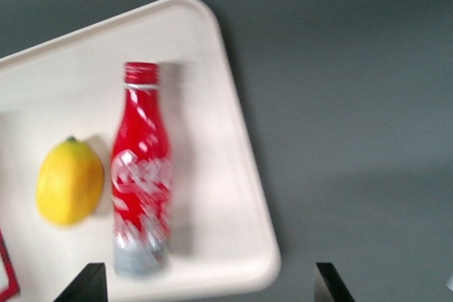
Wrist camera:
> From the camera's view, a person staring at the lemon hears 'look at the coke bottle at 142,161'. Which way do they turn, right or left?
Right
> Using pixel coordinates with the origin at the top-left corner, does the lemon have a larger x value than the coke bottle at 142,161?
No
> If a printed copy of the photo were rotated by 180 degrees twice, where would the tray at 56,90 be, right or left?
Left
